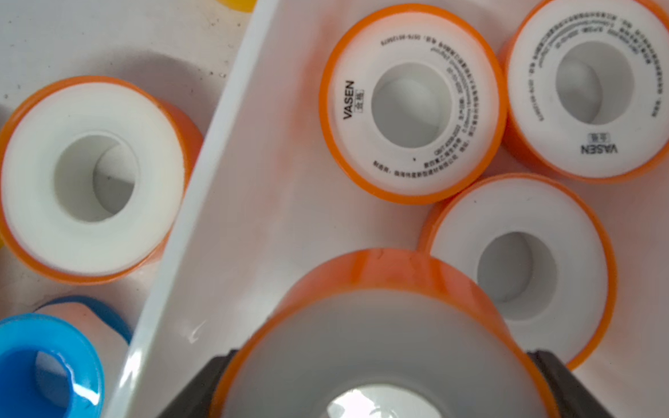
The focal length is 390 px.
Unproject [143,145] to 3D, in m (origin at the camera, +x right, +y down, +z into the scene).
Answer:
(-0.071, -0.023, 0.152)

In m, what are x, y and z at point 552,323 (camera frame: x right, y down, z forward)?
(0.081, 0.039, 0.140)

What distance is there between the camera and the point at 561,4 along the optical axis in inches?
5.15

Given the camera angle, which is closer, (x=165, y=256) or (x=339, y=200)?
(x=165, y=256)

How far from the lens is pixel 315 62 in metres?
0.144

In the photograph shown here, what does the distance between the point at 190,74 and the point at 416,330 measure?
5.81 inches

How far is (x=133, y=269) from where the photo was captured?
0.154 m

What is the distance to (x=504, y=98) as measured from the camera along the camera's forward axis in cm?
13.4

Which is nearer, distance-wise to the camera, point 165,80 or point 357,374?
point 357,374

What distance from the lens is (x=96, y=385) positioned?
0.159m

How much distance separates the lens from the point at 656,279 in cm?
13.6

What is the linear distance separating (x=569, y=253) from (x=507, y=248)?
27mm

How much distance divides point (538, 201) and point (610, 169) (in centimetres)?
3.1

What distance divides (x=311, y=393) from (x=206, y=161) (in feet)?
0.195

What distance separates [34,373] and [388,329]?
0.572ft

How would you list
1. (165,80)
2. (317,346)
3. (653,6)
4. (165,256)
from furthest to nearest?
(165,80), (653,6), (165,256), (317,346)

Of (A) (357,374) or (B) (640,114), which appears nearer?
(A) (357,374)

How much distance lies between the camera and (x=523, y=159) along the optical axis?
15.2cm

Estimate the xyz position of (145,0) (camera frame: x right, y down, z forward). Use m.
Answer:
(-0.084, -0.087, 0.172)

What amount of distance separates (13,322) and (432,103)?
0.177 meters

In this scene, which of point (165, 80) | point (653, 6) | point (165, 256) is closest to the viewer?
point (165, 256)

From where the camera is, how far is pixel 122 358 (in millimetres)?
171

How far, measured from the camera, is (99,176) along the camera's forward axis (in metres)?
0.176
